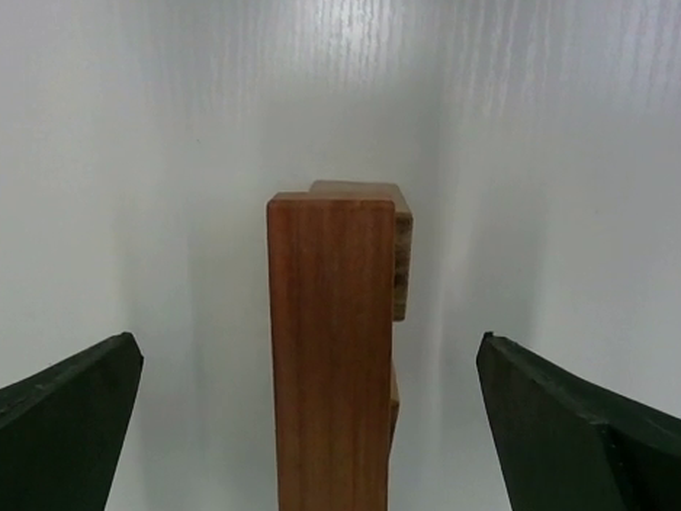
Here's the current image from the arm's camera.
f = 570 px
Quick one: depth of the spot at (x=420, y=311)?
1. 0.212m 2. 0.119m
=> 1
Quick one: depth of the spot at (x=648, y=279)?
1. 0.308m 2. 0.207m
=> 2
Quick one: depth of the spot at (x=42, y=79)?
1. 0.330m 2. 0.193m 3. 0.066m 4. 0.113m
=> 2
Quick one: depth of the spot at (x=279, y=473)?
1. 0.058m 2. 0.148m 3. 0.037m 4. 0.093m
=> 2
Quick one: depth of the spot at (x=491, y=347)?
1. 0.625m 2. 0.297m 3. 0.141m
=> 3
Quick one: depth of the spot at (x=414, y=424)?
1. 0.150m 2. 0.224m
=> 2
